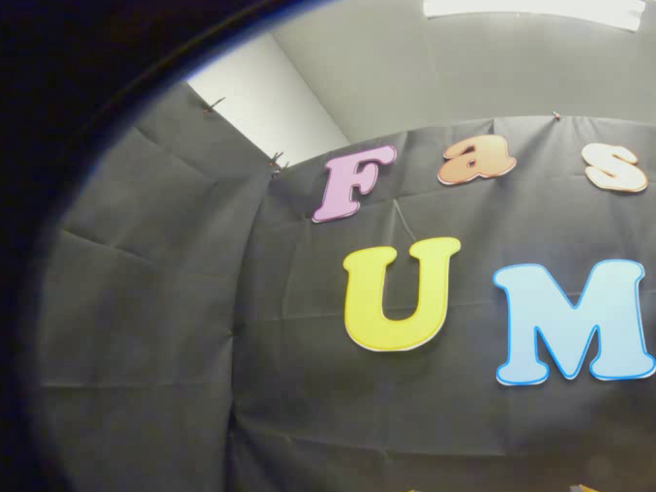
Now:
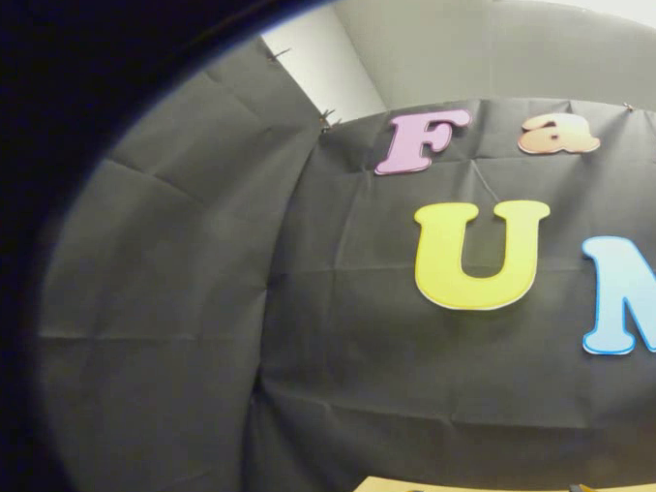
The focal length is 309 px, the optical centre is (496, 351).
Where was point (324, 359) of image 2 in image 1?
[282, 398]
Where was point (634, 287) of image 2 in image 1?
[546, 314]
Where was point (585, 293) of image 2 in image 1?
[498, 326]
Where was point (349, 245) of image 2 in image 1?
[294, 294]
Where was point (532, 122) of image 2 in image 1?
[453, 150]
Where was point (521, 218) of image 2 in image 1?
[433, 257]
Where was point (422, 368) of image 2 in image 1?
[356, 404]
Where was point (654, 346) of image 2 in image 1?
[570, 373]
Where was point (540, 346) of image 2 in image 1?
[454, 379]
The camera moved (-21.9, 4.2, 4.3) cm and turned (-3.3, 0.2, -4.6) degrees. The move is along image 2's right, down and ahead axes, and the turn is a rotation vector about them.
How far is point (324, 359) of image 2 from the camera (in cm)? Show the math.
Same point in image 1: (282, 398)
Lens distortion: too large to triangulate
Estimated depth ≈ 78.3 cm
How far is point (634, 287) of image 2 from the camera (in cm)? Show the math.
Same point in image 1: (546, 314)
Lens distortion: too large to triangulate
Estimated depth ≈ 71.4 cm
